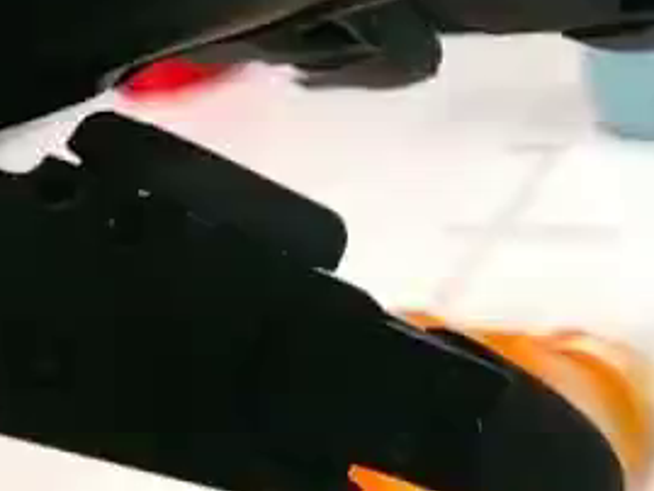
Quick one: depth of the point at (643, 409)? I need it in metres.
About 0.269 m.

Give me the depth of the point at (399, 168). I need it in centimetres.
50.4 cm.

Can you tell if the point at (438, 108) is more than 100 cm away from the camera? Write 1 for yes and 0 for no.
0

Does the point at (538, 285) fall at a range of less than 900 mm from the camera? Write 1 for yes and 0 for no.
1

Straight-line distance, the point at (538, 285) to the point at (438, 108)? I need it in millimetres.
About 224 mm.

